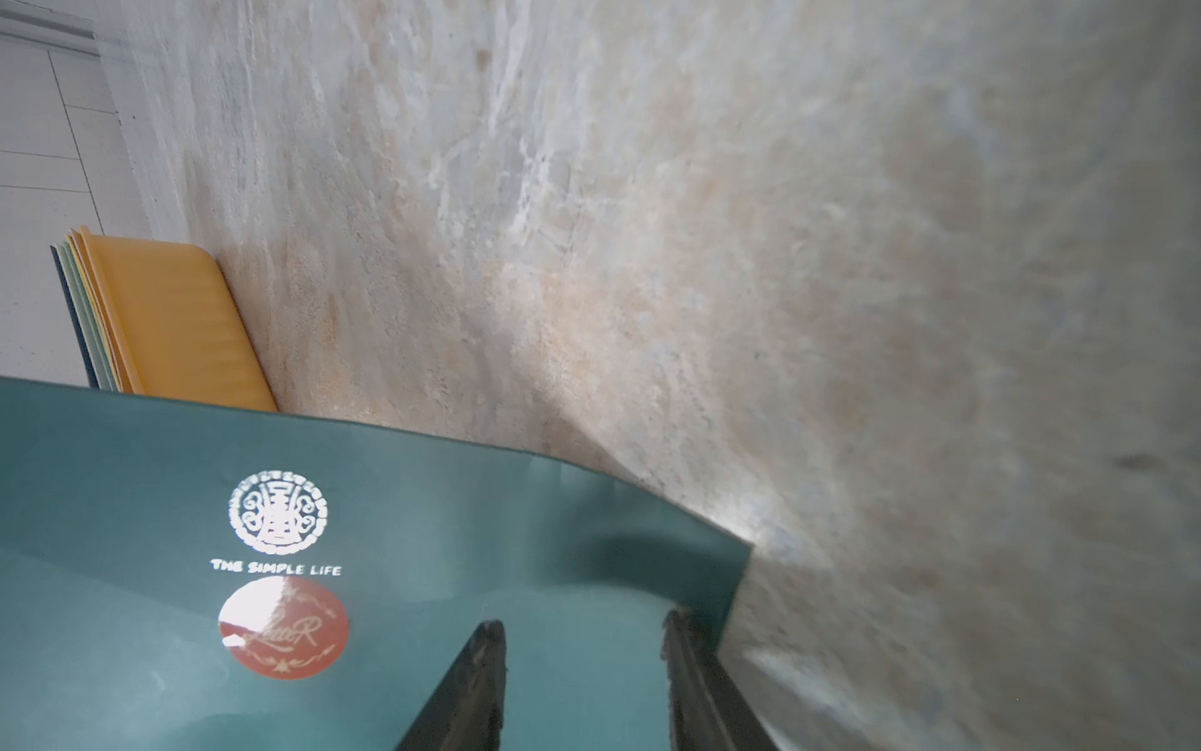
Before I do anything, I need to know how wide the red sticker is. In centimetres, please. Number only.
3.4
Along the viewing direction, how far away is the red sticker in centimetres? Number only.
11.5
